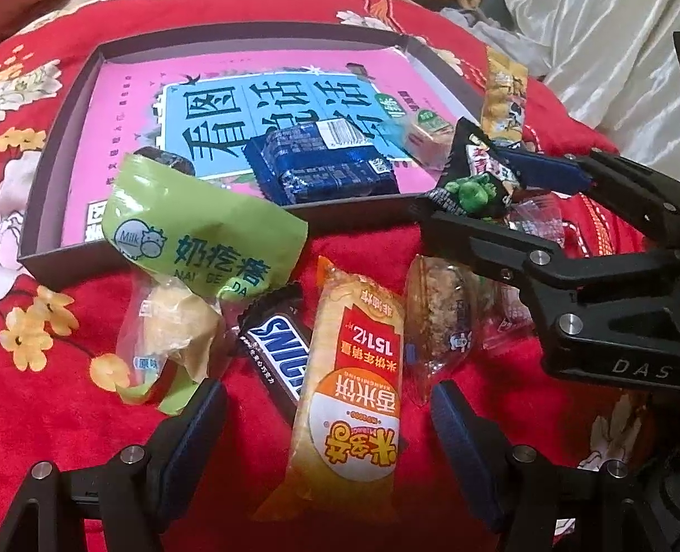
Pixel 430,543 lies at a distance from the tray @ 61,180 of about 25.4 cm.
A string stretched from pixel 187,195 to pixel 166,241 would measure 1.7 cm.
Straight-line distance, pixel 54,236 to pixel 472,257: 18.6 cm.
In this photo, of the tray @ 61,180 and pixel 194,236, the more distant one is the tray @ 61,180.
The image puts pixel 472,257 at a depth of 11.7 cm.
From where the picture was taken, pixel 187,195 is about 10.5 cm away.
